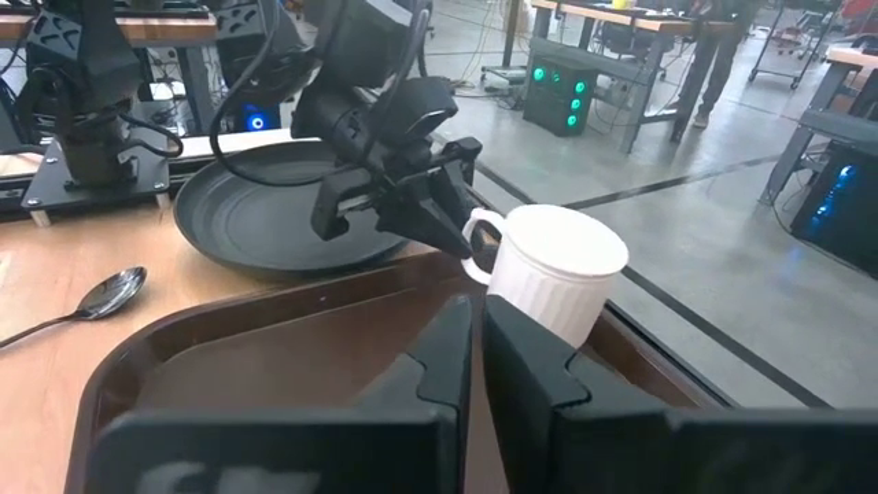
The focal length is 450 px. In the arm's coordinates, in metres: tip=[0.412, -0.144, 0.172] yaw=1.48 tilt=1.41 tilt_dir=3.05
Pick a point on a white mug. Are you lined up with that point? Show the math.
White mug: pixel (563, 254)
Where the gripper would land, going straight down: below the picture
Gap right in the picture ≈ 0.077 m
Gap up in the picture ≈ 0.173 m
Picture right, in the arm's axes = (cos(yaw), sin(yaw)) = (cos(1.48), sin(1.48)) = (0.091, 0.996)
Picture up, in the arm's axes = (-sin(yaw), cos(yaw)) = (-0.996, 0.091)
Move = gap right × picture right + gap up × picture up = 0.077 × (0.091, 0.996) + 0.173 × (-0.996, 0.091) = (-0.165, 0.092) m
Goal = tip + move = (0.412, -0.144) + (-0.165, 0.092) = (0.247, -0.052) m
Length of the move = √((-0.165)² + 0.092²) = 0.189 m
Lined up (within 0.02 m)? 0.189 ≥ 0.02, so no
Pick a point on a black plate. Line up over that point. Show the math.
Black plate: pixel (242, 218)
Where the gripper would land, going straight down: below the picture
Gap right in the picture ≈ -0.210 m
Gap up in the picture ≈ 0.330 m
Picture right, in the arm's axes = (cos(yaw), sin(yaw)) = (cos(1.48), sin(1.48)) = (0.091, 0.996)
Picture up, in the arm's axes = (-sin(yaw), cos(yaw)) = (-0.996, 0.091)
Move = gap right × picture right + gap up × picture up = -0.210 × (0.091, 0.996) + 0.330 × (-0.996, 0.091) = (-0.348, -0.179) m
Goal = tip + move = (0.412, -0.144) + (-0.348, -0.179) = (0.064, -0.323) m
Length of the move = √((-0.348)² + (-0.179)²) = 0.391 m
Lined up before the move (within 0.02 m)? 0.391 ≥ 0.02, so no
